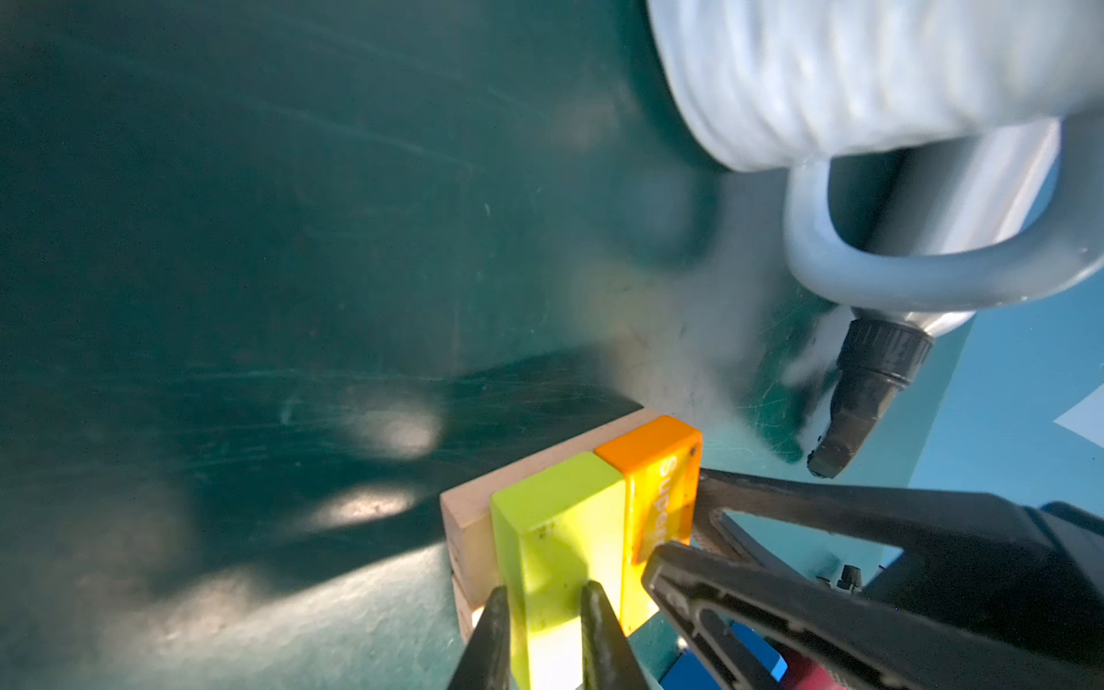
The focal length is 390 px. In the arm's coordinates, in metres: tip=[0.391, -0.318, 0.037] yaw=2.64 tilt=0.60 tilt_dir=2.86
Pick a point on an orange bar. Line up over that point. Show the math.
Orange bar: at (657, 453)
Spot straight below the gripper: (541, 605)
Error right in the image ≈ 0.035 m
Error up in the image ≈ 0.028 m
Image right, in the arm's axes = (cos(yaw), sin(yaw)) = (cos(2.64), sin(2.64)) = (-0.877, 0.481)
Image up, in the arm's axes = (-sin(yaw), cos(yaw)) = (-0.481, -0.877)
Move = error right · image right + error up · image up = 0.035 · (-0.877, 0.481) + 0.028 · (-0.481, -0.877) = (-0.044, -0.008) m
Target = tip + move = (0.391, -0.318) + (-0.044, -0.008) = (0.347, -0.326) m
Length of the move = √((-0.044)² + (-0.008)²) = 0.045 m
Lined up before moving (within 0.02 m)? 0.045 ≥ 0.02, so no
